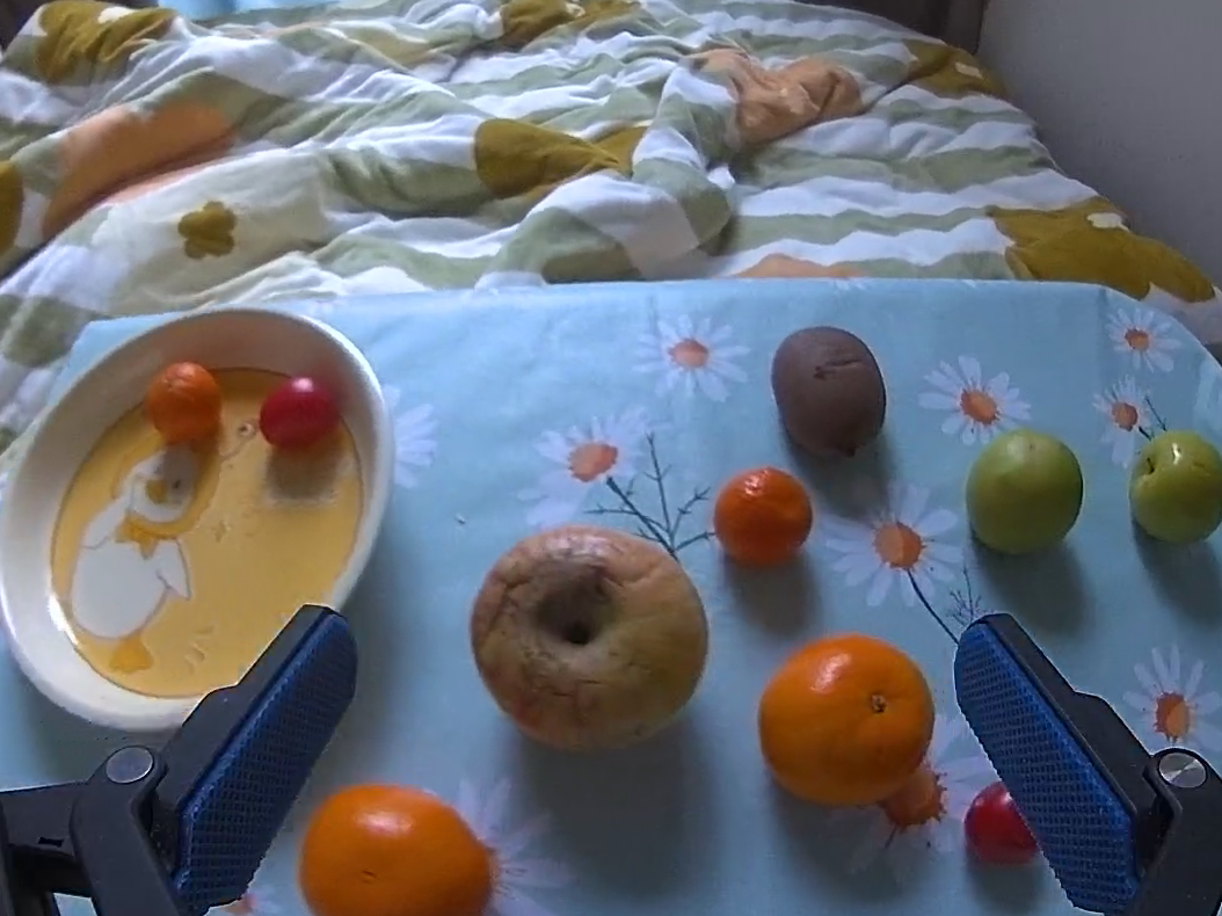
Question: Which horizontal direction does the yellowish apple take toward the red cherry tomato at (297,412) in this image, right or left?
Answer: left

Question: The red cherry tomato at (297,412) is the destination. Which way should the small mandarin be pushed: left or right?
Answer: left

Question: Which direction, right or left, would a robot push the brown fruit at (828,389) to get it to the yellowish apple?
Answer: left

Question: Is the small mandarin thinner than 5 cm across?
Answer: Yes

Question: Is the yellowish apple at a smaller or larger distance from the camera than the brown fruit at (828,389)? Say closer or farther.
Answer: closer

